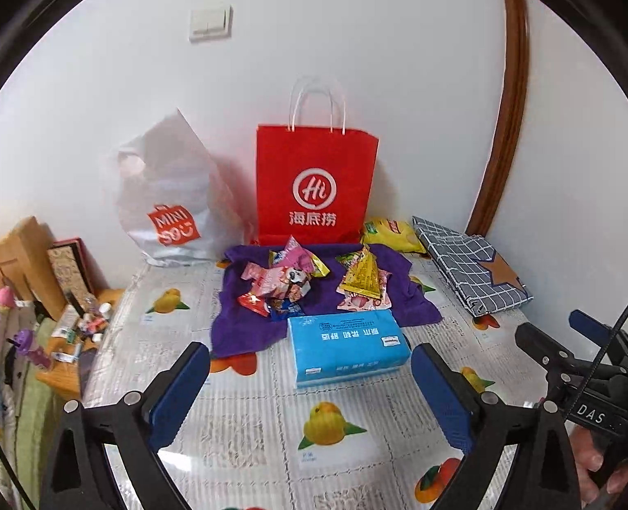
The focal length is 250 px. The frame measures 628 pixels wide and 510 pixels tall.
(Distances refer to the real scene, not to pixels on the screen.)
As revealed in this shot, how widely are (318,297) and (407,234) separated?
32.3 cm

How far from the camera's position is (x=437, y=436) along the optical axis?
0.238 m

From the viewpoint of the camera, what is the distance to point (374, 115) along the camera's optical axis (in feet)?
1.688

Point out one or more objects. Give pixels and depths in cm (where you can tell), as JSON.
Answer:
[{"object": "white plastic bag", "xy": [172, 203], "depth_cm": 39.4}, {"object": "red paper bag", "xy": [315, 186], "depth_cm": 48.3}, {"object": "purple towel", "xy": [315, 293]}, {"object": "yellow chip bag", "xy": [393, 234], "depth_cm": 60.6}, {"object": "folded grey checked cloth", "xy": [469, 269], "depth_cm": 54.8}, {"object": "counter", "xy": [273, 419], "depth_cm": 26.0}]

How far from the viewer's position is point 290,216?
515 mm

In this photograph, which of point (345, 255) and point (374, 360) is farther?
point (345, 255)

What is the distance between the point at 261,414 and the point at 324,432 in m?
0.082

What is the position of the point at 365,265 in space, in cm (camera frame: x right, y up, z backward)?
(8.7, -1.7, -41.3)

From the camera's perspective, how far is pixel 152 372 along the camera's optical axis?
0.284 meters

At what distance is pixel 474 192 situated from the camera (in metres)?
0.682

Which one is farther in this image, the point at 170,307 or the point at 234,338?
the point at 170,307

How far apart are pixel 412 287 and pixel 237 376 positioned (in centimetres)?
34.0

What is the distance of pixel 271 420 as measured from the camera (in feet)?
0.852

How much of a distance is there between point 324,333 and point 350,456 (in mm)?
164

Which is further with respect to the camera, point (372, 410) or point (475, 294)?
point (475, 294)

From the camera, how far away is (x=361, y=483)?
192 mm

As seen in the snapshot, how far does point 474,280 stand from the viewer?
50.7cm

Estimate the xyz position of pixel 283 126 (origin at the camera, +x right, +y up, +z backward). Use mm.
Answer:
(-64, 277, -486)
